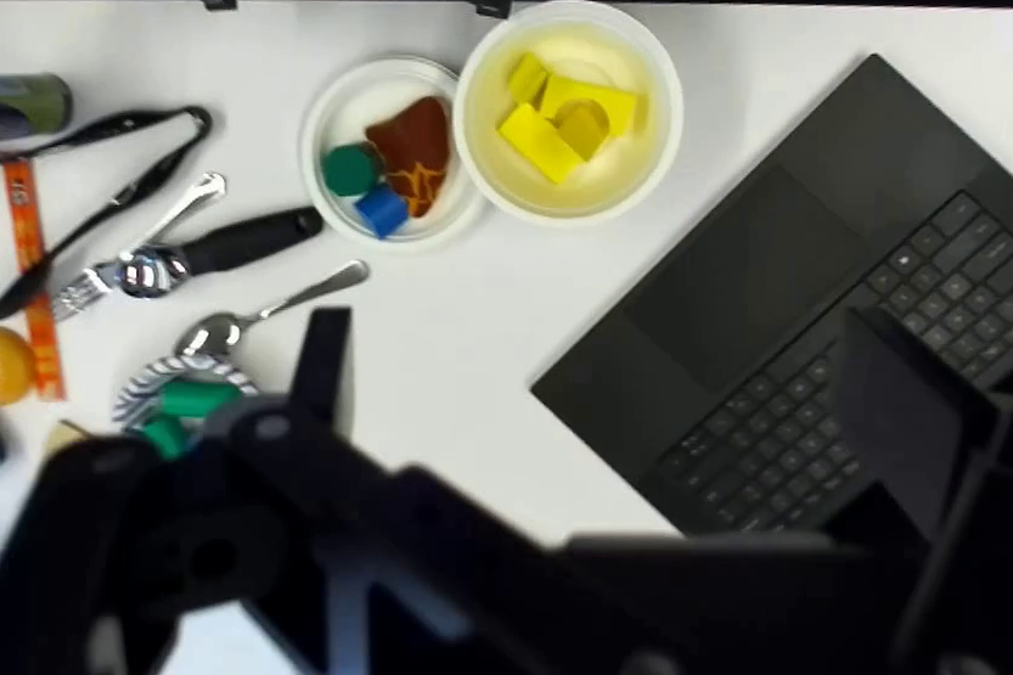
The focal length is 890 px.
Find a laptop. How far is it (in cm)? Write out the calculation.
Pixel: (722, 275)
Edges: (652, 504), (1000, 163)
Size in pixels = sqrt((1000 - 652)**2 + (504 - 163)**2) = 487 px
Actual size ~ 34.4 cm
Depth = focal length * actual size / size in pixels = 890 * 34.4 / 487 = 62.9 cm
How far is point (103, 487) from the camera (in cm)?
10.2
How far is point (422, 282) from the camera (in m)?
0.71
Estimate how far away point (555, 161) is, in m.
0.65
